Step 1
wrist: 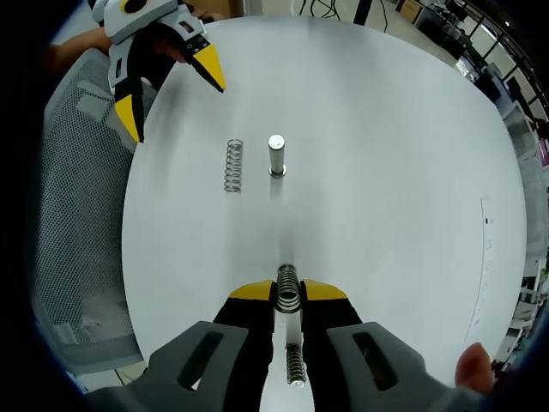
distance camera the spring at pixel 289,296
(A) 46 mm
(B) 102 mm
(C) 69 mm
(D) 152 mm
(B) 102 mm
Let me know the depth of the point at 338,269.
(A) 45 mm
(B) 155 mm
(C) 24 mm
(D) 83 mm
(B) 155 mm
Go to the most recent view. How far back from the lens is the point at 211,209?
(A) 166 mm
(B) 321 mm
(A) 166 mm
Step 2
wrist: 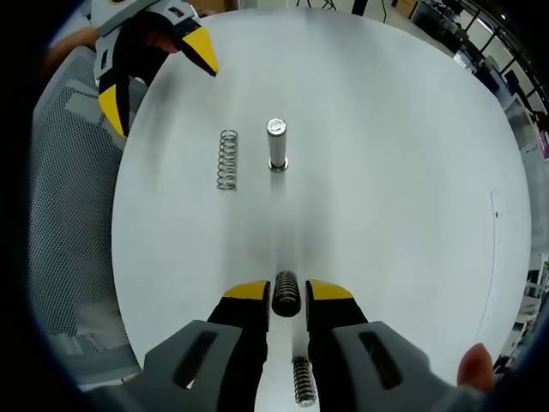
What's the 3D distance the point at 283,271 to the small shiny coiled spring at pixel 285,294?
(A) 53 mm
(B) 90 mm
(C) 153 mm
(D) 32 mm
(D) 32 mm
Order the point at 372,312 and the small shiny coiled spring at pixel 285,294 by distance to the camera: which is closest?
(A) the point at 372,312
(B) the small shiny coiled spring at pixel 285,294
(B) the small shiny coiled spring at pixel 285,294
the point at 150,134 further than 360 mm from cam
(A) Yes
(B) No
(B) No
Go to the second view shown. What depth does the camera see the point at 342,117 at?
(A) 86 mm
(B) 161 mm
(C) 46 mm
(B) 161 mm
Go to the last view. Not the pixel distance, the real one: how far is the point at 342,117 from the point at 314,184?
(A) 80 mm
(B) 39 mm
(A) 80 mm
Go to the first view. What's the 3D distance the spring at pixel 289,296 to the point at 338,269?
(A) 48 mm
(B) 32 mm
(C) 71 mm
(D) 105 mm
(C) 71 mm
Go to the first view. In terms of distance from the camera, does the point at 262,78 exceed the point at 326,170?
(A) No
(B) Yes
(B) Yes
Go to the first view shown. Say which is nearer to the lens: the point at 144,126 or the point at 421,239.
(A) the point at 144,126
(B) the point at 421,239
(B) the point at 421,239
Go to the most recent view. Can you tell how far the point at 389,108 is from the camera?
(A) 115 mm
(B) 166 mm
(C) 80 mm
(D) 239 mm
(B) 166 mm
